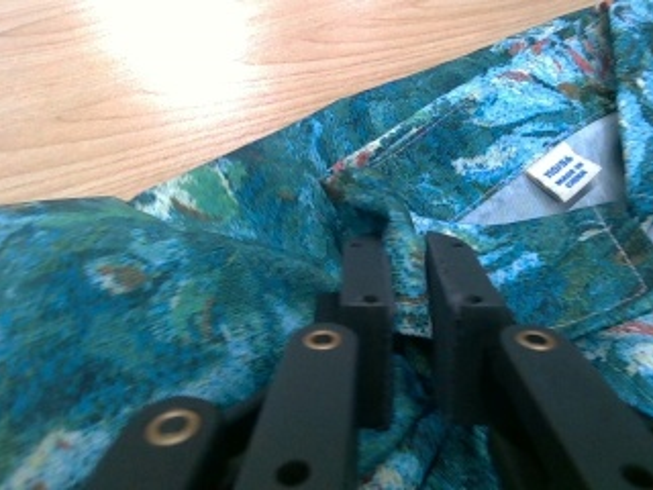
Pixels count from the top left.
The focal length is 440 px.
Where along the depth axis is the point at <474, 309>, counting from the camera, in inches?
2.8

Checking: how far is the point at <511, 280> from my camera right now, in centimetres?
9.3

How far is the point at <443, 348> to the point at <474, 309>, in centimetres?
1.1

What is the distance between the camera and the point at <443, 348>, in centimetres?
7.9

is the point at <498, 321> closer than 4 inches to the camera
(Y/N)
Y

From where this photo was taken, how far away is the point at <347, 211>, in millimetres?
110

